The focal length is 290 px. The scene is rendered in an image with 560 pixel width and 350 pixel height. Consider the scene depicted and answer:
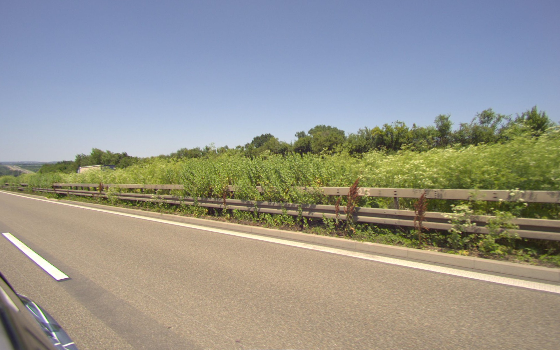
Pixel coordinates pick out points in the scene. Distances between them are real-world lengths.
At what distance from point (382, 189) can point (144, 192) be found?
1113cm

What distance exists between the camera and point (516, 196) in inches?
184

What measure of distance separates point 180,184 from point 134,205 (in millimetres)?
4271

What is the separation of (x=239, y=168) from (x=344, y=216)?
13.1ft

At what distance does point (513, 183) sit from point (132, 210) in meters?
13.0

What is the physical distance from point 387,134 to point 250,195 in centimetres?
2764

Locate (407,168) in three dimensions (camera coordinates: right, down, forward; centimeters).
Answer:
(326, -14, 720)

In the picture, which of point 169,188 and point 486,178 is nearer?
point 486,178

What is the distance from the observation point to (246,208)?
28.3 ft

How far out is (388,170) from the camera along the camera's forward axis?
286 inches

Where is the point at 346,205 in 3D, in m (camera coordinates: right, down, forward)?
(1.55, 0.67, 6.42)

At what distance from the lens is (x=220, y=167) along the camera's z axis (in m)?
9.82

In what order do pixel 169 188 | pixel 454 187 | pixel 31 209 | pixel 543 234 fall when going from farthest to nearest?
pixel 31 209 → pixel 169 188 → pixel 454 187 → pixel 543 234

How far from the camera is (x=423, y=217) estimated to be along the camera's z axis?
5087 millimetres

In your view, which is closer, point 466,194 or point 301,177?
point 466,194

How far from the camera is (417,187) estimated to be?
599 centimetres

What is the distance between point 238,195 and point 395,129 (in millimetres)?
27864

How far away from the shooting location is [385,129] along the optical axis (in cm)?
3206

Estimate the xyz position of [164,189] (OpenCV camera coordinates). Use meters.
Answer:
(-4.66, 0.63, 12.24)

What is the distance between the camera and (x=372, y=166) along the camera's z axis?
25.9 feet

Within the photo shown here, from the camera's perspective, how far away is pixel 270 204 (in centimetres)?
798

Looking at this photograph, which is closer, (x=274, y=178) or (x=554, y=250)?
(x=554, y=250)

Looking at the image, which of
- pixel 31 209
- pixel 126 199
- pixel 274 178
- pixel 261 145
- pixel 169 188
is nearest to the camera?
pixel 274 178
